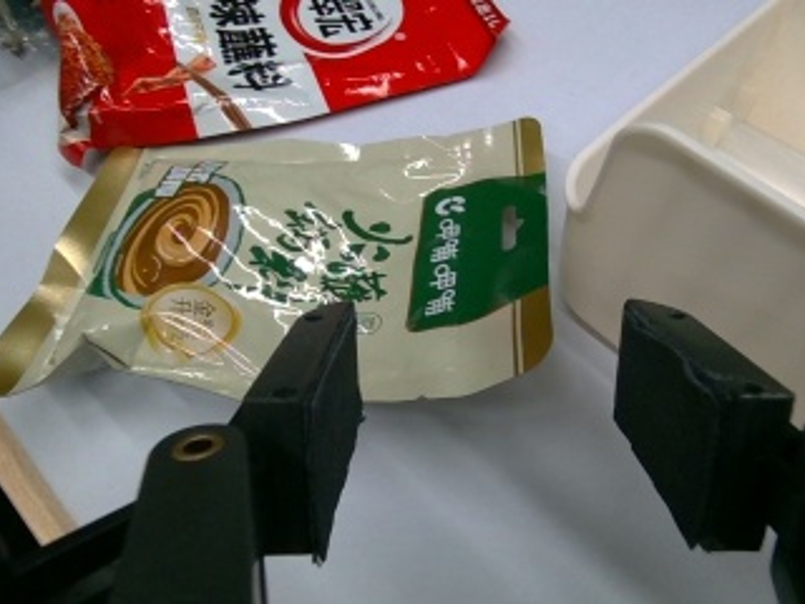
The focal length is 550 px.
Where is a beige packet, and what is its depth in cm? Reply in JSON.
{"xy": [290, 280], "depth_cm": 19.2}
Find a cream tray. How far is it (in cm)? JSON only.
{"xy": [793, 227], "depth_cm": 10.4}
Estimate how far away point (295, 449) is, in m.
0.07
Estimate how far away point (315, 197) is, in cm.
21.6
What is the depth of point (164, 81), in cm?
24.1
